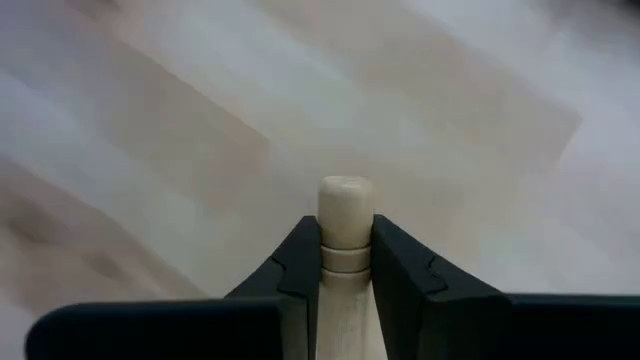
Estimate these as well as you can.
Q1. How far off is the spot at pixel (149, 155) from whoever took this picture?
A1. approximately 154mm

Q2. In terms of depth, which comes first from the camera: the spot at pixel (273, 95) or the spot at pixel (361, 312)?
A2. the spot at pixel (361, 312)

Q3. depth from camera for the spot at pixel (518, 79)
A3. approximately 149mm

